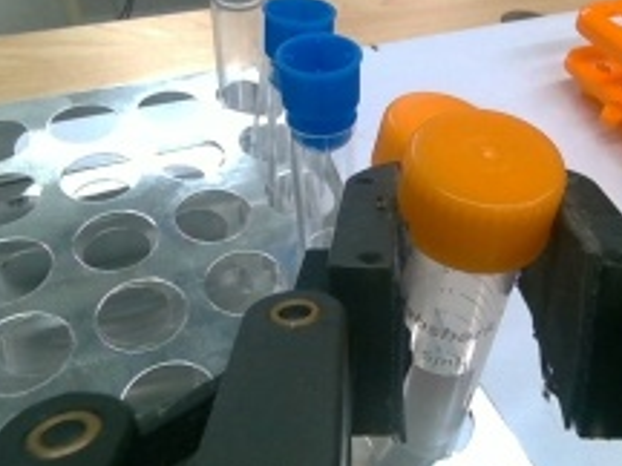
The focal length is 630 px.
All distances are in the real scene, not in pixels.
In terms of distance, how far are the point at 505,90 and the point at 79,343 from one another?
0.278 m

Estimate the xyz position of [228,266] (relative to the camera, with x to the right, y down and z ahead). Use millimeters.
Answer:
(-19, 8, 153)

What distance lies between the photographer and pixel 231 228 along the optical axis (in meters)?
0.161

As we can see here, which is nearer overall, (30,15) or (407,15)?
(407,15)

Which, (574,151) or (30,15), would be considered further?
(30,15)

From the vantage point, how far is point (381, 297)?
0.077 metres

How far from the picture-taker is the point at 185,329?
0.462ft

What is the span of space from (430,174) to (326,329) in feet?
0.089

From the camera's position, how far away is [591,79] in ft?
1.048

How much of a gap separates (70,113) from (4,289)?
0.204 feet

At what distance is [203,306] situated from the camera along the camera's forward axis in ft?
0.475

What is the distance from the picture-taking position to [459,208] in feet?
0.264

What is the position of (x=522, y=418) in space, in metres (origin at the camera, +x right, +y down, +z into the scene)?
(0.073, 0.064, 0.208)

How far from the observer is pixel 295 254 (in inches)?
6.18

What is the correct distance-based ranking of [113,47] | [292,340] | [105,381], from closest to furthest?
1. [292,340]
2. [105,381]
3. [113,47]

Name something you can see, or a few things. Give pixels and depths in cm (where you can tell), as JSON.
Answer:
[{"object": "orange-capped tube", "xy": [479, 191], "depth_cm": 8.1}, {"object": "open clear tube", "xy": [237, 27]}, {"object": "metal rack", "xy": [35, 237], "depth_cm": 15.6}]

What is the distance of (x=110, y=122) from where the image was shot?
0.610 feet

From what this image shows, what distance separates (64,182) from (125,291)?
0.040 metres
